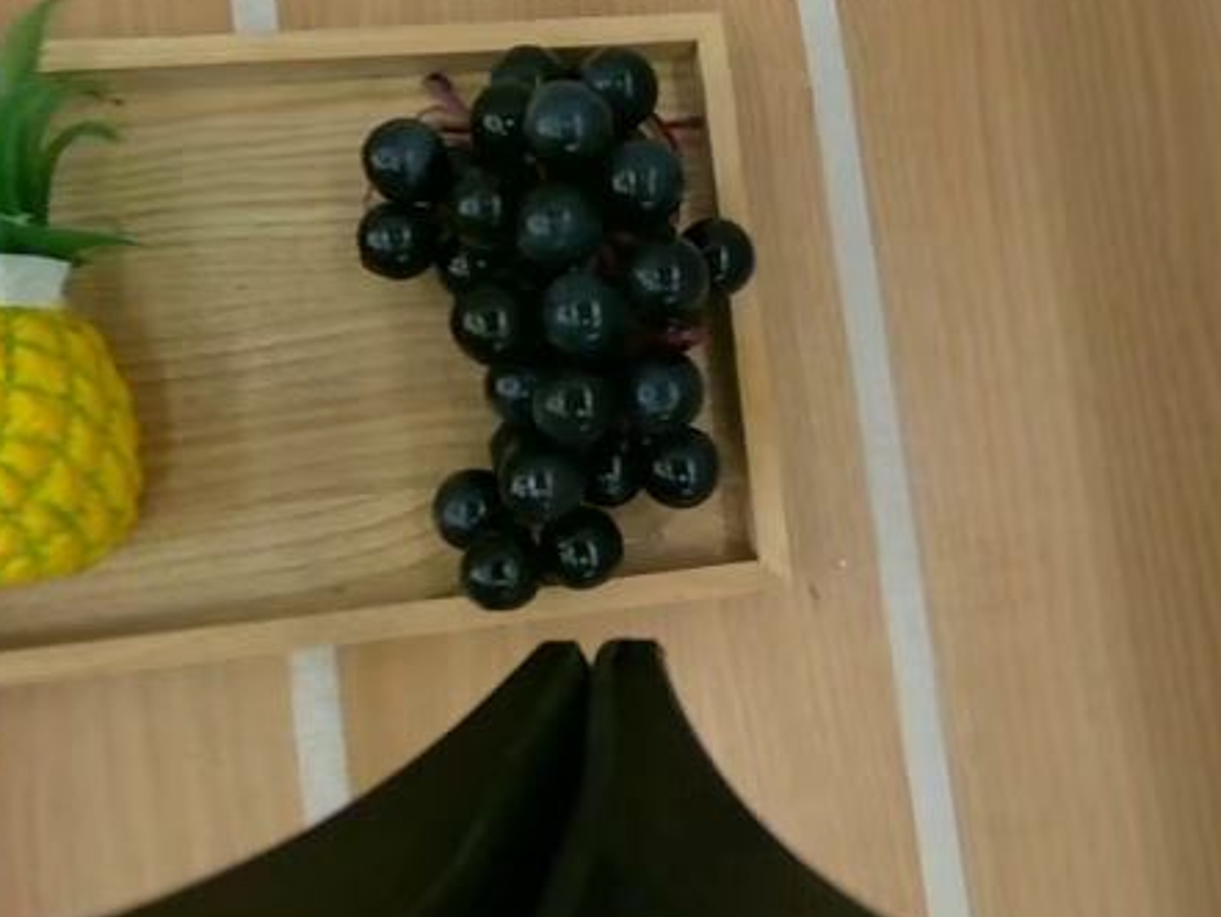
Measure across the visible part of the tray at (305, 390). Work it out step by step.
Physical span ~ 15.9 cm
Edges: (243, 37), (318, 643)
Span in the image = sqrt((318 - 243)**2 + (643 - 37)**2) = 611 px
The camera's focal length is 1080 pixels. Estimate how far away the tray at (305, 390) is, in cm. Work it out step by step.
Depth = focal length * physical span / span in the image = 1080 * 15.9 / 611 = 28.1 cm
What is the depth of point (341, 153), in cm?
29.5
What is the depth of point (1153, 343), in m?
0.33
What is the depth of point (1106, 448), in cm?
32.7
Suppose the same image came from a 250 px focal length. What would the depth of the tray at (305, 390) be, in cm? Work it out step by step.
Depth = focal length * physical span / span in the image = 250 * 15.9 / 611 = 6.5 cm
